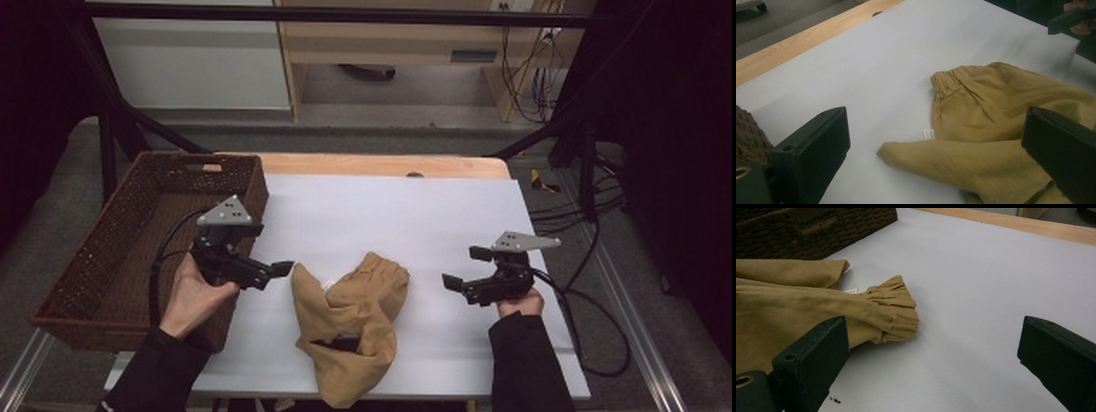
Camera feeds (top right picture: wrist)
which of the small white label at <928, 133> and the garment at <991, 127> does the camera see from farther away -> the small white label
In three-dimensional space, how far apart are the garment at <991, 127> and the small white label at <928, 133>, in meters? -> 0.093m
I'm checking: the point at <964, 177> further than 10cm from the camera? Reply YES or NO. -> YES
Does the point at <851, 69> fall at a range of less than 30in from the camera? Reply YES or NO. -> YES
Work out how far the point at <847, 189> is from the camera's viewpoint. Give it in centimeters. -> 23.5cm
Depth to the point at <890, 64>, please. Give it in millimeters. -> 366mm
